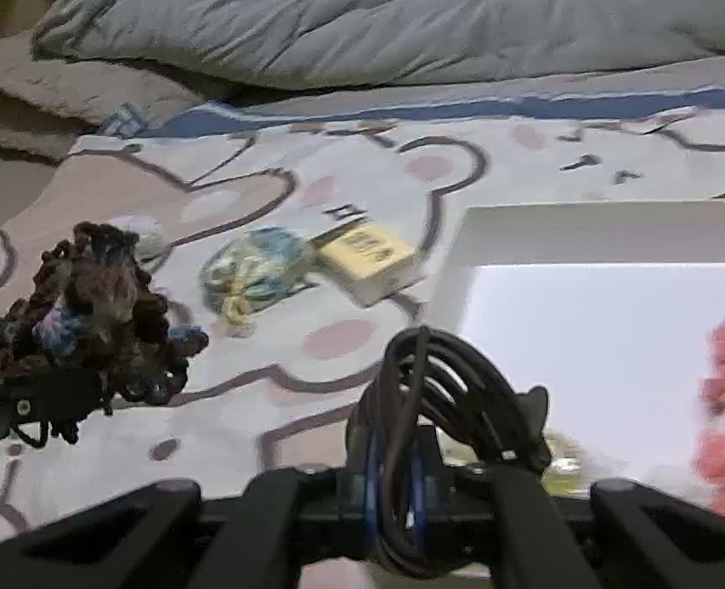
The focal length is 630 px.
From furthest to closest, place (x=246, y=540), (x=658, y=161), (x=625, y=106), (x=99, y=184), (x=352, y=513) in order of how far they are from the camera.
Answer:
(x=99, y=184) > (x=625, y=106) > (x=658, y=161) > (x=352, y=513) > (x=246, y=540)

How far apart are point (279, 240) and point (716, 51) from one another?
61.7 centimetres

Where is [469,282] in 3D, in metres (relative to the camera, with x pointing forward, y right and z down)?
(0.426, 0.072, -0.008)

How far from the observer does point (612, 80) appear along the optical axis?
684 mm

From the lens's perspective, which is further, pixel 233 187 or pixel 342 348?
pixel 233 187

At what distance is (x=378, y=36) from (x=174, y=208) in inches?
14.11

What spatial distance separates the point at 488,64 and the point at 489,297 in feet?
1.480

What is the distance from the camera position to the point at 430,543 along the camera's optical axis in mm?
93

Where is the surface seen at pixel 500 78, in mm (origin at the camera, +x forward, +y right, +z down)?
(766, 174, -277)

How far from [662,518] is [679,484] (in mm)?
192

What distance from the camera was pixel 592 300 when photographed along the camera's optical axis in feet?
1.288

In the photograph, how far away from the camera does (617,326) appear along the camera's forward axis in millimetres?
369

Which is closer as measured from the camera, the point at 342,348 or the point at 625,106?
the point at 342,348

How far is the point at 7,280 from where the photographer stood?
590 millimetres

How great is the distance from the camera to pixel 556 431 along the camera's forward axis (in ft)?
1.054

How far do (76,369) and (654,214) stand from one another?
0.354 metres

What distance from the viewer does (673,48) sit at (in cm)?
69.0

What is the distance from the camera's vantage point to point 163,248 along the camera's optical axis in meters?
0.576

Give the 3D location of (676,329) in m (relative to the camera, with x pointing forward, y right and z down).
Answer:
(0.353, 0.191, 0.022)

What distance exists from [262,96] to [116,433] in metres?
0.623

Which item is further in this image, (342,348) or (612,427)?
(342,348)

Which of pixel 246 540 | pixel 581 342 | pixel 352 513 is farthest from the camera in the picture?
pixel 581 342

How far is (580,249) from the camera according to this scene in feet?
1.367
